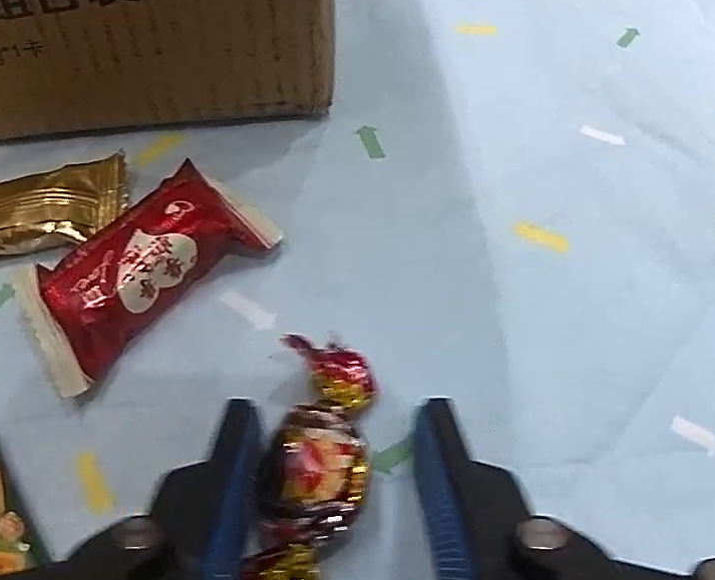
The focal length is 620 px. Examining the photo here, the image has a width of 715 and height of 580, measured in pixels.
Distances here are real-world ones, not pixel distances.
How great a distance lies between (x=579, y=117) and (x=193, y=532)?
163mm

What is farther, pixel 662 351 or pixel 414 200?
pixel 414 200

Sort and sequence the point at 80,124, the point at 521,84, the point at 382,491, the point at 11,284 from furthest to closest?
the point at 521,84 → the point at 80,124 → the point at 11,284 → the point at 382,491

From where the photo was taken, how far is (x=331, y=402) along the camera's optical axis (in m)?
0.128

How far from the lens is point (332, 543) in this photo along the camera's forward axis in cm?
11.6

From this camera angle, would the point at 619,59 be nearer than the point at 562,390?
No

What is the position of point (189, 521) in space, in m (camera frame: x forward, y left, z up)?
(0.085, 0.025, -0.035)

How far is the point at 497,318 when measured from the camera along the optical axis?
0.144m

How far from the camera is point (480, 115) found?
18.1cm

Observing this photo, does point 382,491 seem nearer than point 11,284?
Yes

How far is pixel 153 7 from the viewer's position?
0.137 metres

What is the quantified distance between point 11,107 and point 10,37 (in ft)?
0.090

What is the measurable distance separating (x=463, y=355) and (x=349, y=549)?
0.166 feet

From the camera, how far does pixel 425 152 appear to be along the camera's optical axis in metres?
0.172

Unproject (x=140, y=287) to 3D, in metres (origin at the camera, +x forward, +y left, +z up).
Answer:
(0.132, 0.048, 0.000)

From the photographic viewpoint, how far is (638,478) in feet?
0.403

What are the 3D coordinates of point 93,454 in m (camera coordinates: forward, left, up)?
(0.124, 0.058, -0.037)

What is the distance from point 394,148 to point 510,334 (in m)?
0.065

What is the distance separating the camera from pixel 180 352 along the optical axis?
0.455 feet

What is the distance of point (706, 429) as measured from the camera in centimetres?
12.8

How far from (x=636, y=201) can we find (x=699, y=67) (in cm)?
8.6

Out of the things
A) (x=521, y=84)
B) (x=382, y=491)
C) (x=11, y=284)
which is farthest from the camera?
(x=521, y=84)

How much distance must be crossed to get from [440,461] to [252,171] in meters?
0.100
